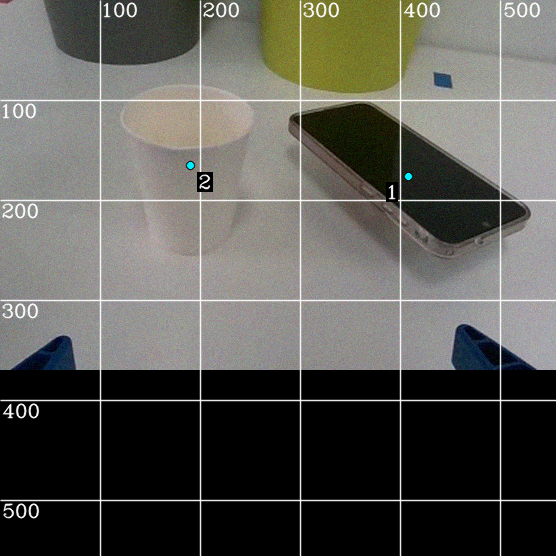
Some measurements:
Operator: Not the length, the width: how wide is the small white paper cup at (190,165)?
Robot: around 57 millimetres
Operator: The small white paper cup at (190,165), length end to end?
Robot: around 101 millimetres
